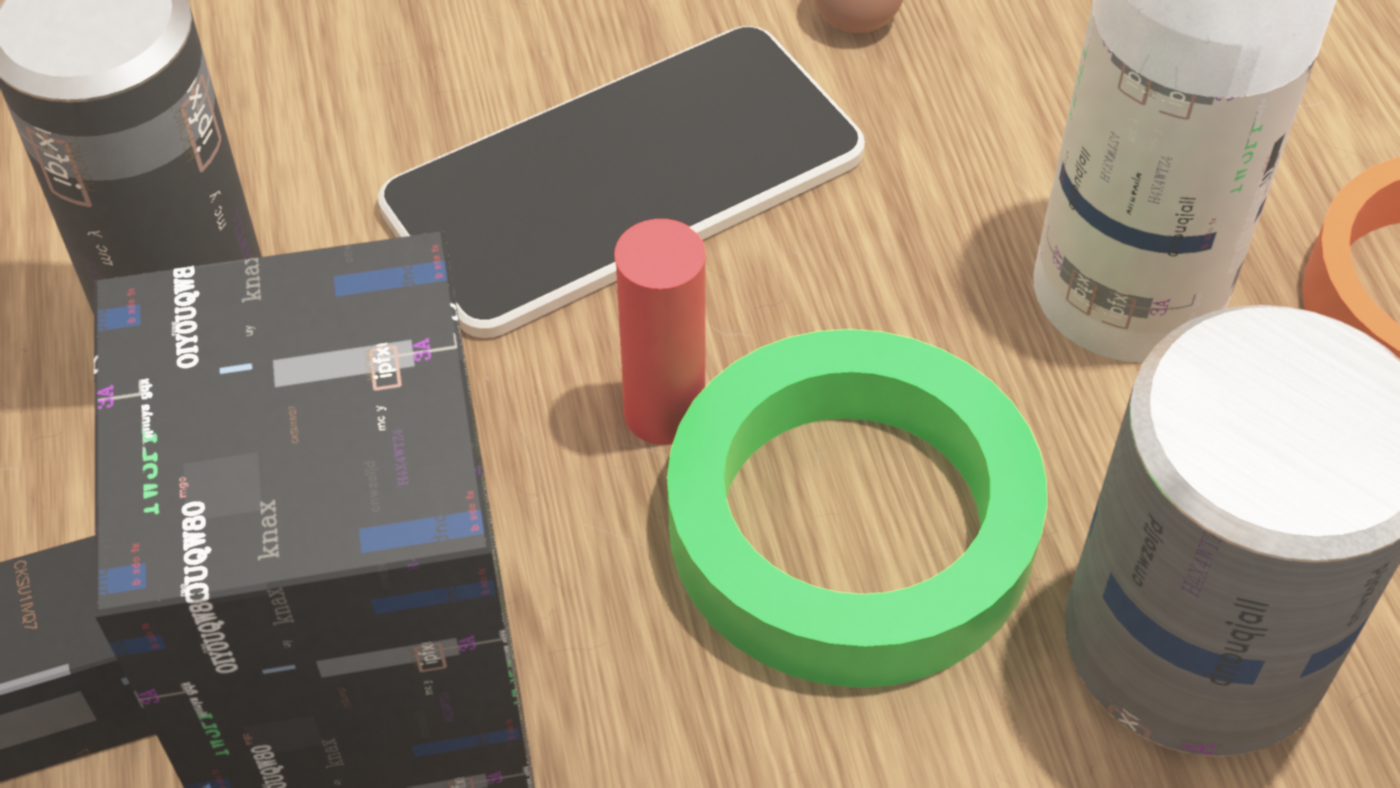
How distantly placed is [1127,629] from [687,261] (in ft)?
0.502

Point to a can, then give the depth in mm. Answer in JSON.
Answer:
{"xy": [1239, 529], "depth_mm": 432}

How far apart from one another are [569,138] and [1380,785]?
0.324 m

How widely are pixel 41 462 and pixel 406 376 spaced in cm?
28.0

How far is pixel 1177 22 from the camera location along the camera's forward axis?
48.9cm

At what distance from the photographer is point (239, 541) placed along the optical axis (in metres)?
0.317

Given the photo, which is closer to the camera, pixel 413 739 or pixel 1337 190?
pixel 413 739

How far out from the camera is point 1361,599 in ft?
1.488

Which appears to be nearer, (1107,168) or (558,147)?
(1107,168)

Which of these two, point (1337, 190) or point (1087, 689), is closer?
point (1087, 689)

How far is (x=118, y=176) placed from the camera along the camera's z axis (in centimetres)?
50.7

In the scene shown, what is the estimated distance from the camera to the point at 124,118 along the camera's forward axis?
49.2 centimetres

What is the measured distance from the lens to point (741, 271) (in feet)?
2.029

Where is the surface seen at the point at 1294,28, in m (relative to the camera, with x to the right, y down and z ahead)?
(0.153, -0.094, 0.488)

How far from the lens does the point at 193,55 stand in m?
0.503

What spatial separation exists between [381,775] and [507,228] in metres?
0.277

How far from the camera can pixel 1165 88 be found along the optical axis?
505 millimetres

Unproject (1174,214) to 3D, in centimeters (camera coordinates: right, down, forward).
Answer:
(13.5, -5.1, 54.0)
